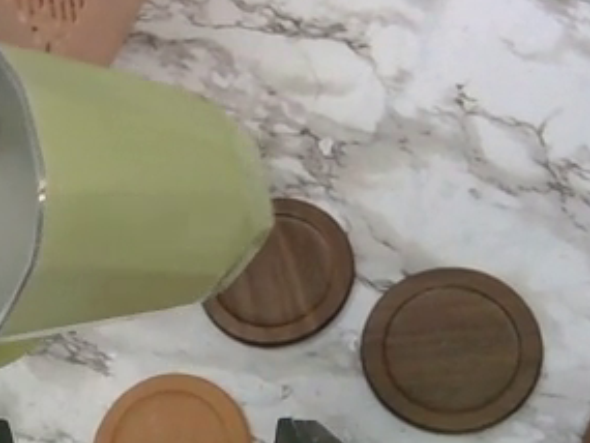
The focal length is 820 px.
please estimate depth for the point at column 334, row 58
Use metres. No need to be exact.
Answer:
It's about 0.53m away.
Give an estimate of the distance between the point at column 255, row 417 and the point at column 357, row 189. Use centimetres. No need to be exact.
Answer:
I get 14cm.
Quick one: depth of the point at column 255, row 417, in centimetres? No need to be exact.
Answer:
44cm, roughly.
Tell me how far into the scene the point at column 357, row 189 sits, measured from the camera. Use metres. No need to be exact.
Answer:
0.49m.
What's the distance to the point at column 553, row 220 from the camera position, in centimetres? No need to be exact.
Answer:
46cm.
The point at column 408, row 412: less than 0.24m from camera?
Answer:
Nope.
